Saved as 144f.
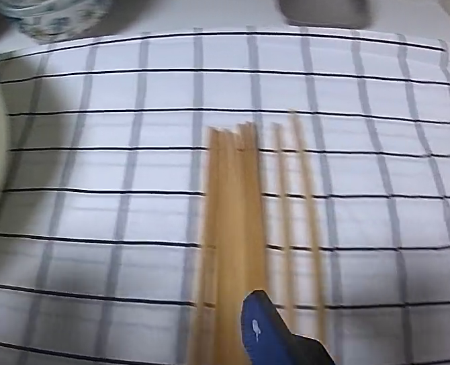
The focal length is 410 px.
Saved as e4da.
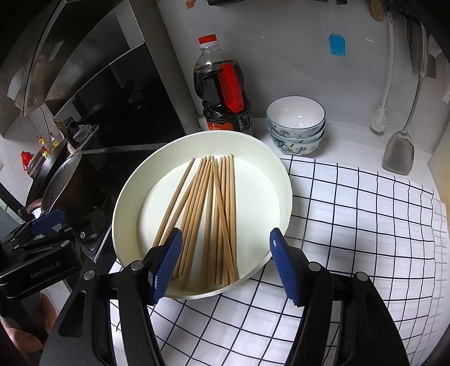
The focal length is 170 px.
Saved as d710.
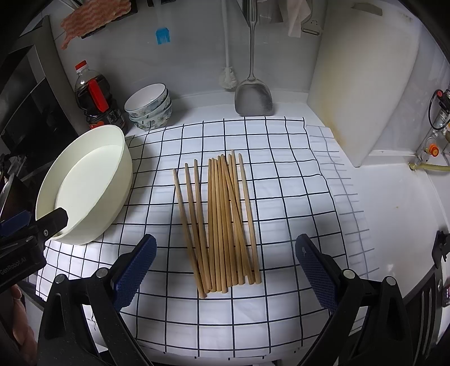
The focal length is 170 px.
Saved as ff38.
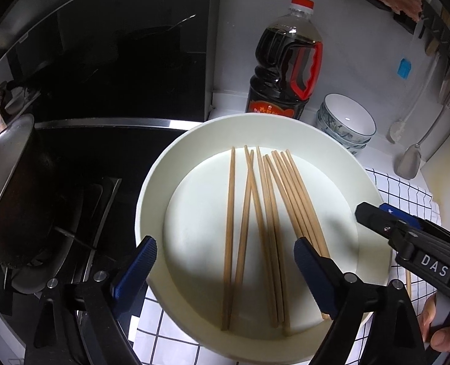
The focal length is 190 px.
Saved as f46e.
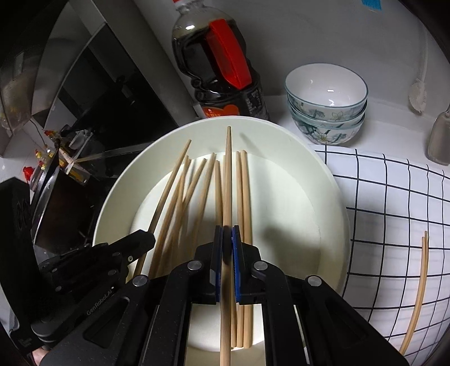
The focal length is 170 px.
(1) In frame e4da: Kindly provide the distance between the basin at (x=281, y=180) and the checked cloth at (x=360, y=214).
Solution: approx. 169 mm
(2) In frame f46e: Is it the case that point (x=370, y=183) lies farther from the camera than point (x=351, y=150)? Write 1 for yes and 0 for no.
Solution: 0
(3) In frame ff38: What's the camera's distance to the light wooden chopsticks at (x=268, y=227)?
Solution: approx. 213 mm
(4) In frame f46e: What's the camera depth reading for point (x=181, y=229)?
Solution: approx. 207 mm
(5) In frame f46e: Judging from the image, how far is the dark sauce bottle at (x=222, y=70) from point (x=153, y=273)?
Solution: approx. 262 mm
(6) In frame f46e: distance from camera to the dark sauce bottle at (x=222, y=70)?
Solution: approx. 180 mm
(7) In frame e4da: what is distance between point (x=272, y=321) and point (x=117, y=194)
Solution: approx. 442 mm
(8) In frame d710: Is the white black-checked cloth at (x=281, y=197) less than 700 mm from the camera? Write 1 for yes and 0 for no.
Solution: 1
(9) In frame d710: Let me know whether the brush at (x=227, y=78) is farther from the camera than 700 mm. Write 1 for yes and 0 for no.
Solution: 0
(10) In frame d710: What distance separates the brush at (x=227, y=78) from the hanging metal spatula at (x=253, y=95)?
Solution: approx. 94 mm
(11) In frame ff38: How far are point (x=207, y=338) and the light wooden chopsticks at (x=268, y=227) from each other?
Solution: approx. 140 mm
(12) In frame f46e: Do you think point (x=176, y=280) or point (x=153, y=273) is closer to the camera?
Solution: point (x=176, y=280)
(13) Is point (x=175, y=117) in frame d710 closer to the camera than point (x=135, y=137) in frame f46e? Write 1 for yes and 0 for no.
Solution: 0
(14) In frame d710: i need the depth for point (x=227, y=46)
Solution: approx. 310 mm
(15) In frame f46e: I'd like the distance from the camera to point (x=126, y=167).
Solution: approx. 398 mm
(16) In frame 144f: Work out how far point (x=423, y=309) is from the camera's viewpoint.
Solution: approx. 240 mm
